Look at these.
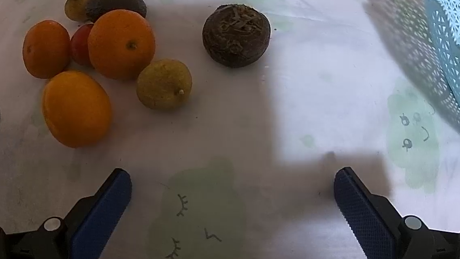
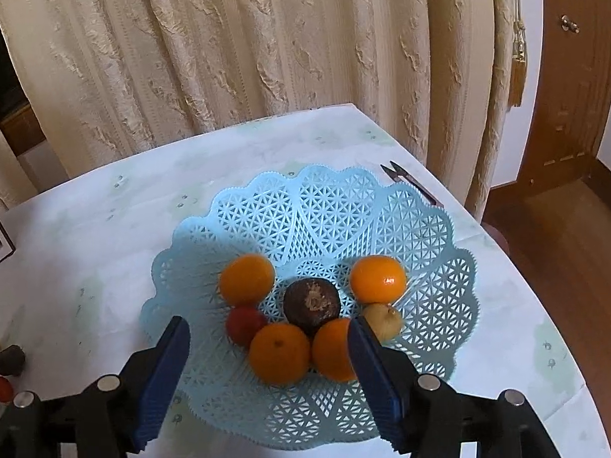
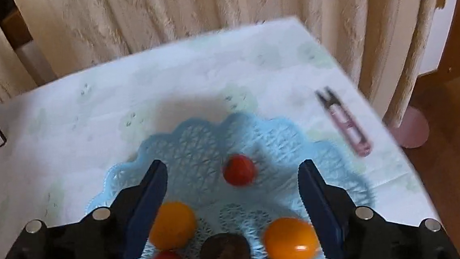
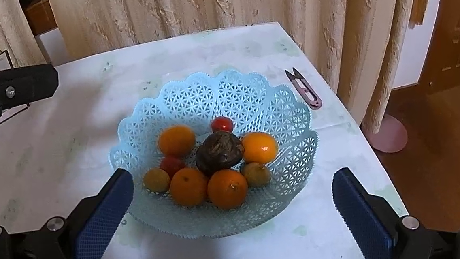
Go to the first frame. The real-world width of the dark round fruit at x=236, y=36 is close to 3.8 cm.
